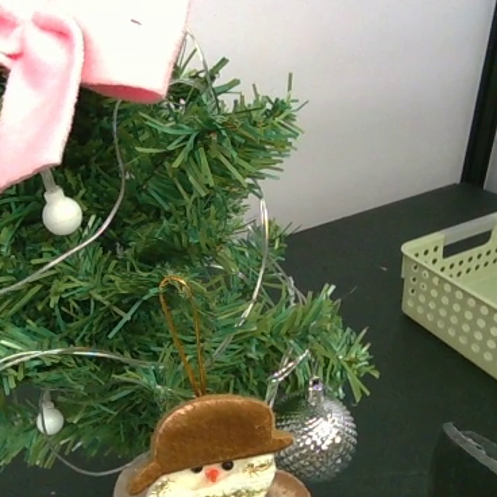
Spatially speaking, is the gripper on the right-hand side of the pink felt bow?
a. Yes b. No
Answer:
a.
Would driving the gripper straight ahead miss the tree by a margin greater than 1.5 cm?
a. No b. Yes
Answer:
b.
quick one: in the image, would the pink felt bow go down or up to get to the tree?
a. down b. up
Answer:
a.
